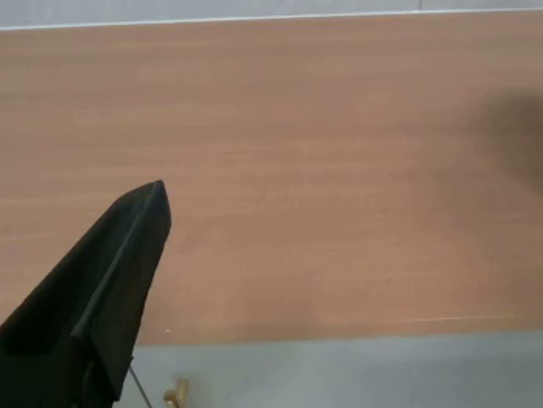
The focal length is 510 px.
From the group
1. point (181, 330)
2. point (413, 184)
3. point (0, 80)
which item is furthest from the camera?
point (0, 80)

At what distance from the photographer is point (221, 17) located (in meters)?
0.793

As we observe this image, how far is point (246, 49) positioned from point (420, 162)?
33.4 centimetres

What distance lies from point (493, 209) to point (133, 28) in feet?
1.977

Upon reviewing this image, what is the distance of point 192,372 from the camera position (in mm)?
378

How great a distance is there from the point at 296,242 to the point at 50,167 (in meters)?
0.270

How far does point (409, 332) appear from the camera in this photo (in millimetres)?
343

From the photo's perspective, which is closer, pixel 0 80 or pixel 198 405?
pixel 198 405

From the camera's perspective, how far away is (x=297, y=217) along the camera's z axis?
0.434 m

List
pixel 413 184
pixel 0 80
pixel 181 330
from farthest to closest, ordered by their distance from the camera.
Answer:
pixel 0 80, pixel 413 184, pixel 181 330

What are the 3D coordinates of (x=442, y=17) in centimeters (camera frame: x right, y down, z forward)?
(26.2, -28.5, 75.5)

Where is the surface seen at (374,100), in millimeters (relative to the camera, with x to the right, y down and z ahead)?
(118, -119, 574)

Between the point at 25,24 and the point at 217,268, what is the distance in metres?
0.619

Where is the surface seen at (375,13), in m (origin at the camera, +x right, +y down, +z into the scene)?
(0.163, -0.297, 0.780)

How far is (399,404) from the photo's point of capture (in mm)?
428

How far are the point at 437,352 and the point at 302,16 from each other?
0.588 m

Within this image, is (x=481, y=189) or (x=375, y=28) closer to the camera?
(x=481, y=189)

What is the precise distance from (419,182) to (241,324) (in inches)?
8.38

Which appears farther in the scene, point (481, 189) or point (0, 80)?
point (0, 80)

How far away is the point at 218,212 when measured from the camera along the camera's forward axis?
44.7cm

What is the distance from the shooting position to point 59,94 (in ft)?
2.095

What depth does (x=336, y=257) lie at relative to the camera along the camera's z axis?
1.296 feet

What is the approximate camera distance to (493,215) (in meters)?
0.416
